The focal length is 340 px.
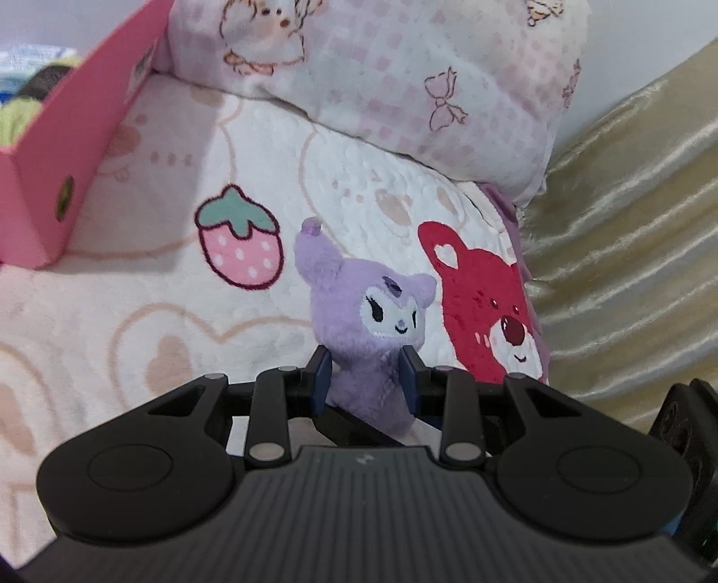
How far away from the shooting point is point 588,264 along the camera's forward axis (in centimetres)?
64.8

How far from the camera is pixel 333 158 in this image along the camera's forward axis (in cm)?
30.7

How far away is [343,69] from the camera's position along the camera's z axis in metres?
0.282

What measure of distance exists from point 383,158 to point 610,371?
580 millimetres

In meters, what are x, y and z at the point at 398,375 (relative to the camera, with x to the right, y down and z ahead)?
(0.017, 0.044, 0.147)

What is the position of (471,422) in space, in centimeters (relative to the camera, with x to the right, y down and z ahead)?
(2.6, 3.4, 7.1)

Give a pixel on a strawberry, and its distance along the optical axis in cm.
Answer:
(240, 242), 21.8 cm

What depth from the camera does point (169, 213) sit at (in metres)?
0.194

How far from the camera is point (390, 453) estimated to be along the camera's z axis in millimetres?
61

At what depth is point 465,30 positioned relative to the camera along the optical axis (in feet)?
0.945

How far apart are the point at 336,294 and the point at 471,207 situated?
332mm

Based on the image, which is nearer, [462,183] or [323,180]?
[323,180]

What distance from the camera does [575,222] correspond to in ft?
2.214

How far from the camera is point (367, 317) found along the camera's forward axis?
0.151 meters

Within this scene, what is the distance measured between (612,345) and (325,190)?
61.3 centimetres

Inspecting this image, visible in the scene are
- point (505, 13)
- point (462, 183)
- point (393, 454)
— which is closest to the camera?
point (393, 454)

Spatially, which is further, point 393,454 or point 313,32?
point 313,32

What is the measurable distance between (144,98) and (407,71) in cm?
25.5
